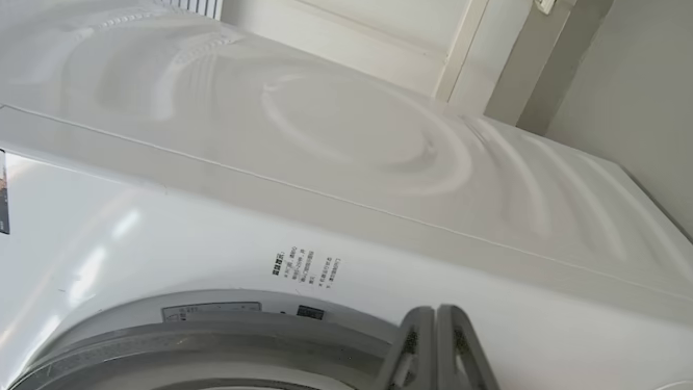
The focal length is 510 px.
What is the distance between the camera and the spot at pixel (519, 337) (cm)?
38 cm
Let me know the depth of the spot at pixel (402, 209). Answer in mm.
405 mm
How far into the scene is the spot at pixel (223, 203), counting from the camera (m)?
0.35 m
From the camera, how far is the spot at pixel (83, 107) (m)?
0.40 m
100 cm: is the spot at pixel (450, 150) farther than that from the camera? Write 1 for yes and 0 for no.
0
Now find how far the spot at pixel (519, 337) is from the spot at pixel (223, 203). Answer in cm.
24 cm
